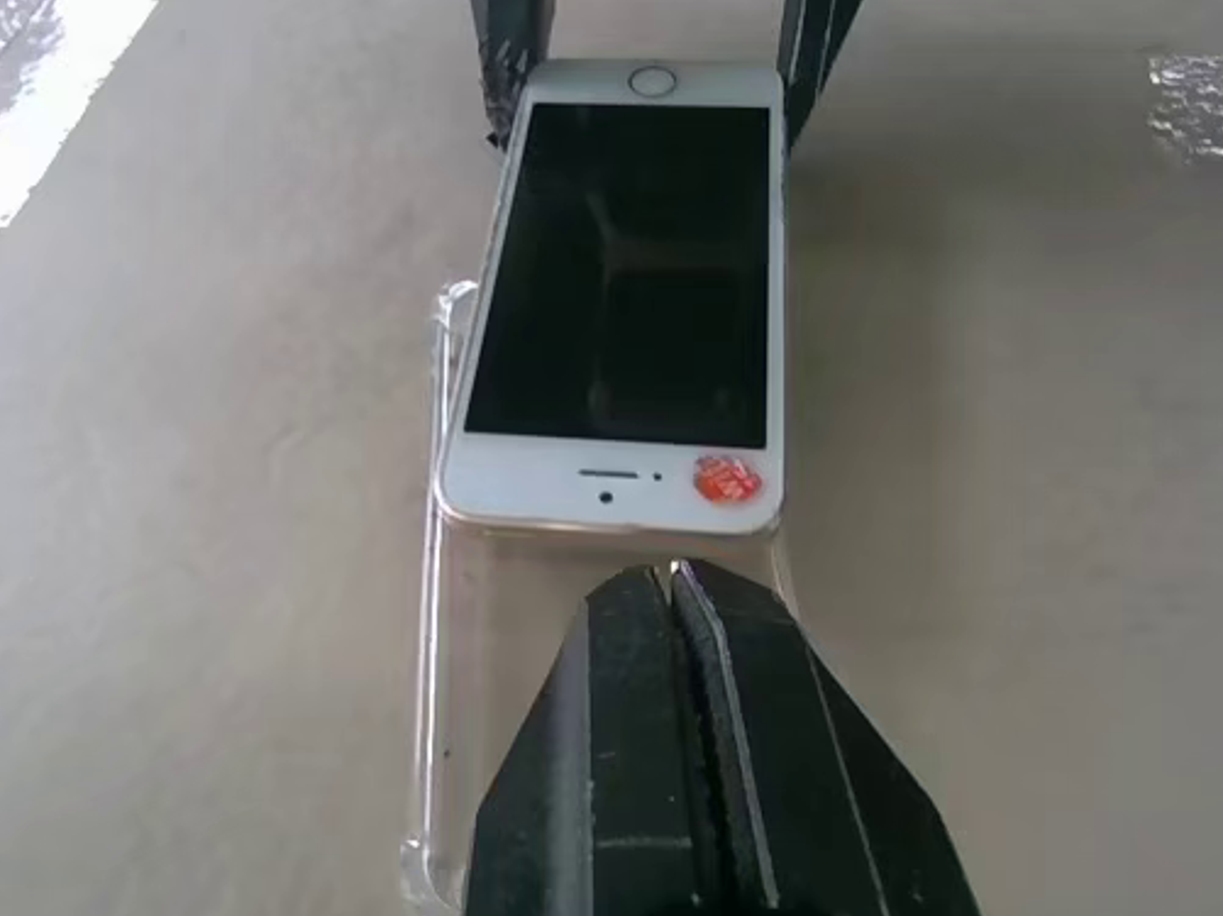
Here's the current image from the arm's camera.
Judging by the image, how wide do you think the white smartphone is?
=> Approximately 5.3 cm.
What's the depth to the small red sticker?
=> Approximately 15.0 cm.
